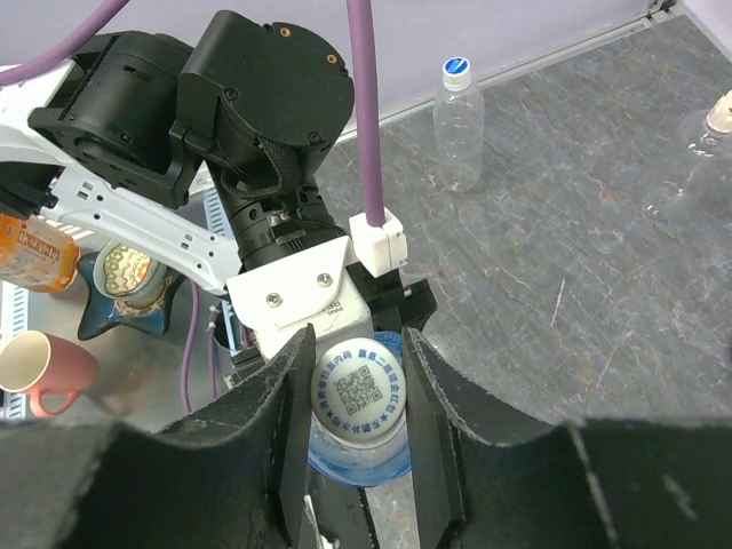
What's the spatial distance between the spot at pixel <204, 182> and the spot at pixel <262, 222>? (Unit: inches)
I'd say 23.6 inches.

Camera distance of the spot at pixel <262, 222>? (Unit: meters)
I'd say 0.238 meters.

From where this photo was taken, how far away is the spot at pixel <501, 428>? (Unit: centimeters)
Approximately 6.9 centimeters.

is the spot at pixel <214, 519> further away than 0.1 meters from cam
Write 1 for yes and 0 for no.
0

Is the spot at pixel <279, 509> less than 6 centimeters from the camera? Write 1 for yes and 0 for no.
0

